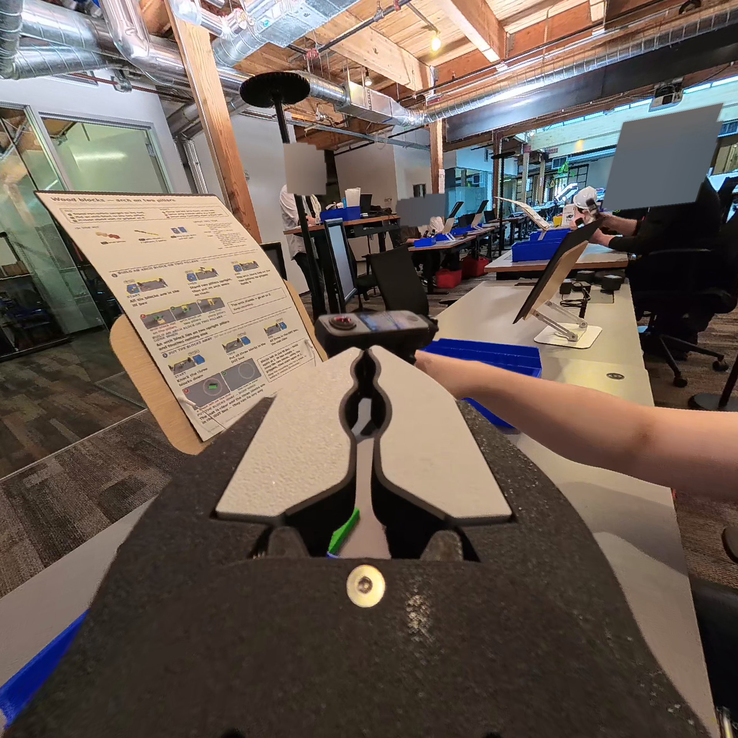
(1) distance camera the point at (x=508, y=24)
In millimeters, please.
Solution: ~4425 mm
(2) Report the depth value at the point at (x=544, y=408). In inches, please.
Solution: ~14.3 in
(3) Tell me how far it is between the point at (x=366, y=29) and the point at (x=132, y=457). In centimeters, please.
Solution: ~546.6 cm
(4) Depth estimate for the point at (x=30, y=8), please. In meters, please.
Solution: ~2.044 m
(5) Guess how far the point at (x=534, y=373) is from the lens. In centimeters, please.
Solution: ~72.0 cm
